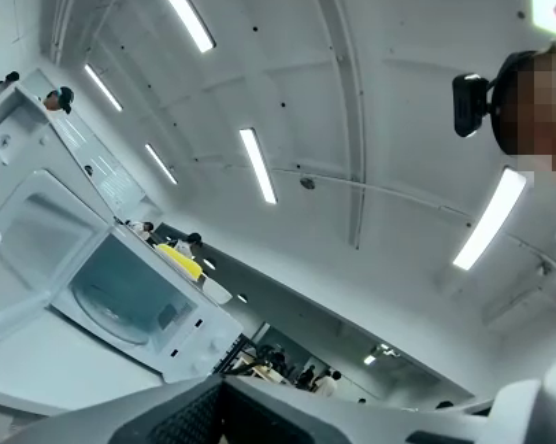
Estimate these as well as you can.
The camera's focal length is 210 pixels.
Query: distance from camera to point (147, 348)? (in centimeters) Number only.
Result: 34.8
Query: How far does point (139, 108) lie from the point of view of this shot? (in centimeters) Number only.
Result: 397.6
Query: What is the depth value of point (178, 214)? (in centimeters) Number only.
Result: 518.2
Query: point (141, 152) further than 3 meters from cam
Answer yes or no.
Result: Yes
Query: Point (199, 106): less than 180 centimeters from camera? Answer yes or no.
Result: No
